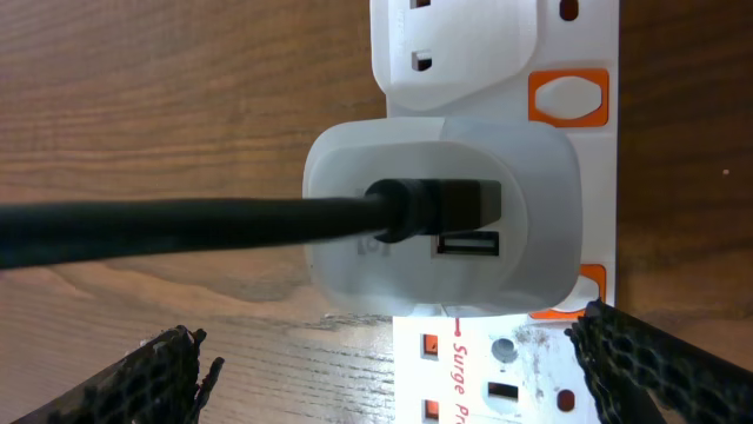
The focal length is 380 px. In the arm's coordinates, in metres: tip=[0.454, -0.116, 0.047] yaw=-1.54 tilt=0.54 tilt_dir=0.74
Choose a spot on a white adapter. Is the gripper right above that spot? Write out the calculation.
White adapter: at (425, 276)
Going straight down, the gripper lands at: (408, 315)
Error right in the picture ≈ 0.014 m
Error up in the picture ≈ 0.020 m
Picture right, in the arm's axes = (cos(yaw), sin(yaw)) = (cos(-1.54), sin(-1.54)) = (0.031, -1.000)
Picture up, in the arm's axes = (-sin(yaw), cos(yaw)) = (1.000, 0.031)
Move = error right · picture right + error up · picture up = 0.014 · (0.031, -1.000) + 0.020 · (1.000, 0.031) = (0.020, -0.013) m
Target = tip + move = (0.454, -0.116) + (0.020, -0.013) = (0.474, -0.129) m
Length of the move = √(0.020² + (-0.013)²) = 0.024 m
Lined up (within 0.02 m)? 0.024 ≥ 0.02, so no
